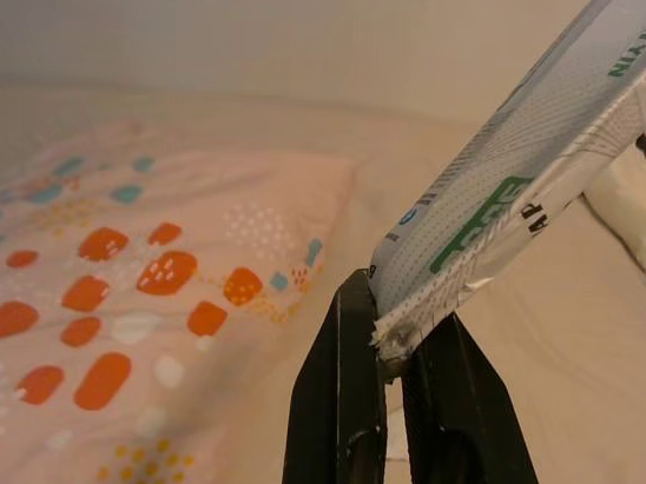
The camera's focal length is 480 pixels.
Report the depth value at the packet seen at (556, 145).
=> Looks like 6.9 centimeters.
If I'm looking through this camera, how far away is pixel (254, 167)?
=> It's 45.5 centimeters away.
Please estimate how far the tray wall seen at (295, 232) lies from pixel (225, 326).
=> I'd need a view that shows the tray wall, and this one doesn't.
